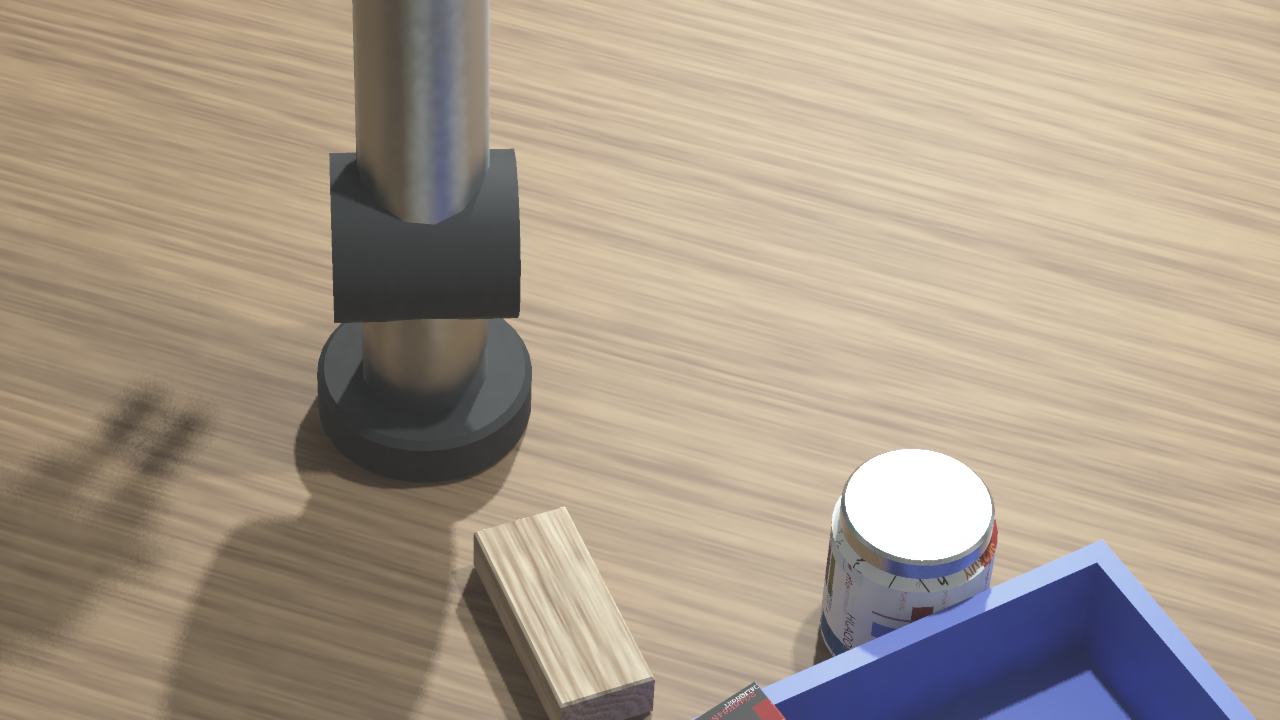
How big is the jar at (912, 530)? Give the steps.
True size: about 9.7 cm
Edges: (826, 569), (991, 496)
Apparent size = sqrt((991 - 826)^2 + (569 - 496)^2) = 180 px
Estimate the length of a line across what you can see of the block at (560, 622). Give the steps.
True size: about 5.9 cm
Edges: (514, 646), (611, 597)
Apparent size = sqrt((611 - 514)^2 + (646 - 597)^2) = 109 px
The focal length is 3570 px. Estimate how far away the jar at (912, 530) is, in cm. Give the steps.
Distance from the camera = focal length * true size / apparent size = 3570 * 9.7 / 180 = 192.4 cm
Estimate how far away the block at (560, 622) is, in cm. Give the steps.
Distance from the camera = focal length * true size / apparent size = 3570 * 5.9 / 109 = 193.2 cm
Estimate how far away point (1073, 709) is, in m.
1.946
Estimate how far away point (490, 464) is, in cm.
204.8
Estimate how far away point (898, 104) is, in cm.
227.8
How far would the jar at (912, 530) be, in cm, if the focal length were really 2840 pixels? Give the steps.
Distance from the camera = focal length * true size / apparent size = 2840 * 9.7 / 180 = 153.0 cm
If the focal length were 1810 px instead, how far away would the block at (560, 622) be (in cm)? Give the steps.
Distance from the camera = focal length * true size / apparent size = 1810 * 5.9 / 109 = 98.0 cm
